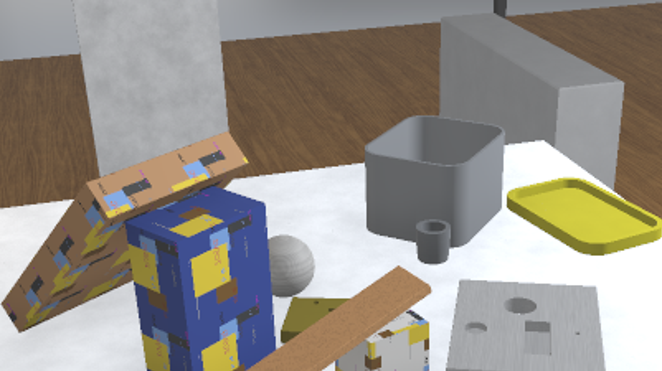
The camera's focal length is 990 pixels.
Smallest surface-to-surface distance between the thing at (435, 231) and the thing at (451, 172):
0.8 cm
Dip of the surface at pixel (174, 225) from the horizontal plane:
0 deg
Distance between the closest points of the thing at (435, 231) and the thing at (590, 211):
11.5 cm
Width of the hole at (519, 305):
2.9 cm
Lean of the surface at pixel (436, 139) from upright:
0 deg
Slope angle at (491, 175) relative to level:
90 deg
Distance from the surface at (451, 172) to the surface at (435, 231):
6.1 cm
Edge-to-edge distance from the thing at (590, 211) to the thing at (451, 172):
0.6 cm
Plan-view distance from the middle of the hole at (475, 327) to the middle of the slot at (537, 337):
5.2 cm
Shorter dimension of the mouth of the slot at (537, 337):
2.1 cm
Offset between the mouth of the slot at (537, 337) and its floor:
1.0 cm
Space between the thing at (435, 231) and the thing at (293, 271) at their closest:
11.1 cm
